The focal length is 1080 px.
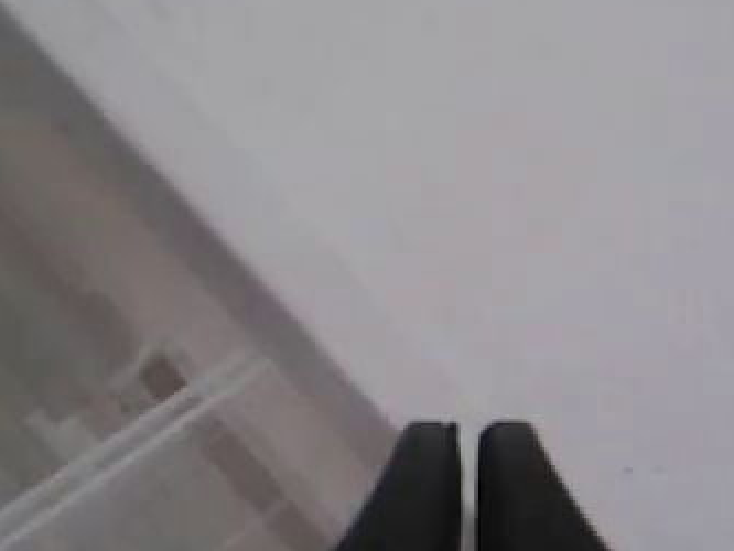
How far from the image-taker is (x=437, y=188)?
0.867ft

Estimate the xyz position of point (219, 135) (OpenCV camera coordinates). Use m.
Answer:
(-0.032, -0.031, 0.244)

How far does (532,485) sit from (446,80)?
19.5 centimetres

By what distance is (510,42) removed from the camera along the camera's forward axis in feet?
0.983

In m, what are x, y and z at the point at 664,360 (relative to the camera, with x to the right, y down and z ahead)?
(0.076, 0.022, 0.272)

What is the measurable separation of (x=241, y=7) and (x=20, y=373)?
0.707 feet

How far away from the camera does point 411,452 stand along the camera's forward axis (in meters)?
0.108

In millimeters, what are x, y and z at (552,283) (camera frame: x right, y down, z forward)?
(46, 2, 267)

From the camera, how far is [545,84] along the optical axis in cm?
29.8

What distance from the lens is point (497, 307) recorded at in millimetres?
257

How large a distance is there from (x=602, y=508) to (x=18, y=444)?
245mm

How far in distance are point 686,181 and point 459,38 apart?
3.08 inches

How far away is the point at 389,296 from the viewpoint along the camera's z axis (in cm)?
24.7

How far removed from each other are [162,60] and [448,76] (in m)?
0.077

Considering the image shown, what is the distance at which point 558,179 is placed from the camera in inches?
11.18

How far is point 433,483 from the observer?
100 millimetres

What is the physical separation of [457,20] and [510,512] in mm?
219

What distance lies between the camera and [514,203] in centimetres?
27.3
